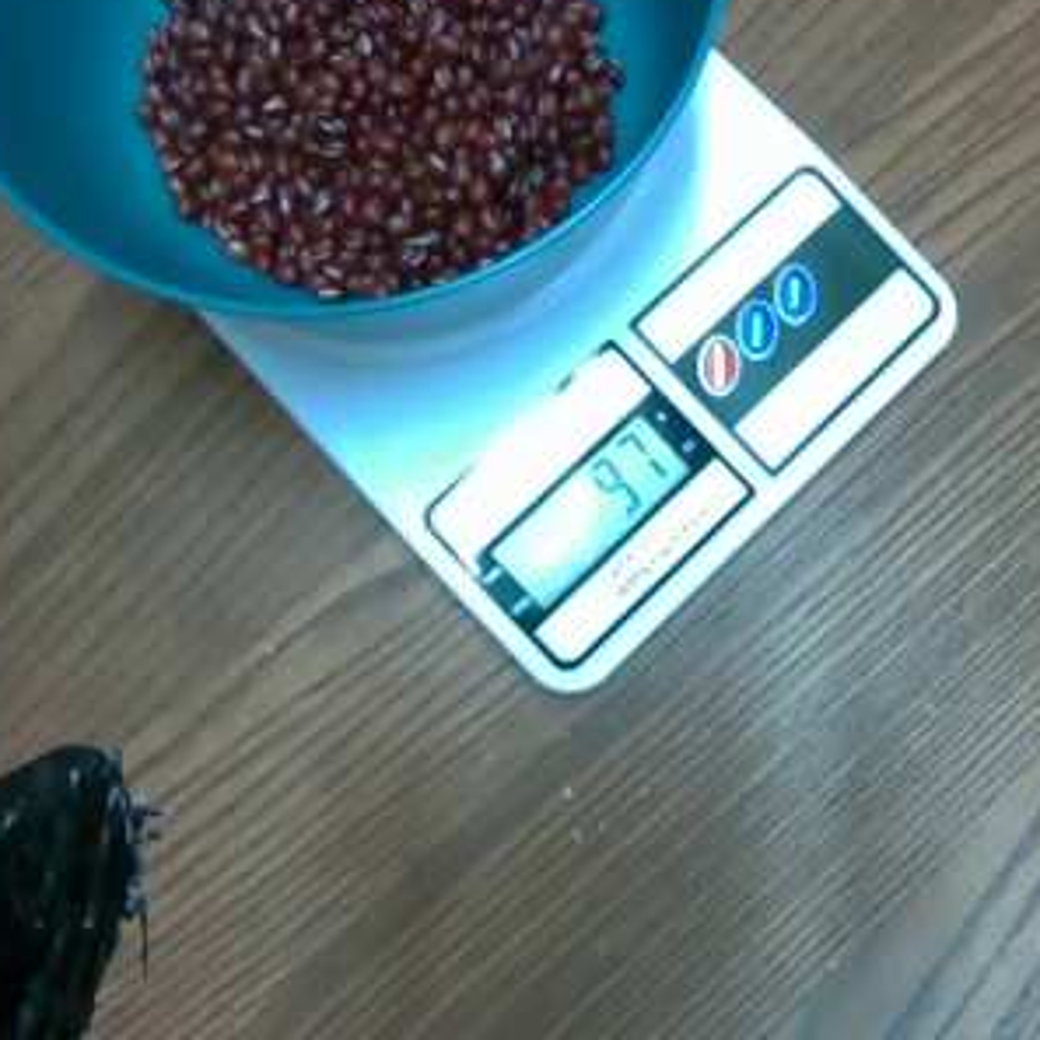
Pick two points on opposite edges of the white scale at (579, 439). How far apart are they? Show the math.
True span ≈ 15.2 cm
Edges: (386, 517), (796, 129)
Span in pixels = √((796 − 386)² + (517 − 129)²) = 564 px
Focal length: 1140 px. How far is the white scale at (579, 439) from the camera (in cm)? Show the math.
Depth = focal length × true span ÷ span in pixels = 1140 × 15.2 ÷ 564 = 30.7 cm
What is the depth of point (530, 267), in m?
0.24
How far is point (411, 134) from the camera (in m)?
0.28
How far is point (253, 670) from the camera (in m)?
0.30
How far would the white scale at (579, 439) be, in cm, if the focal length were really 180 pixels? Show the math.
Depth = focal length × true span ÷ span in pixels = 180 × 15.2 ÷ 564 = 4.9 cm
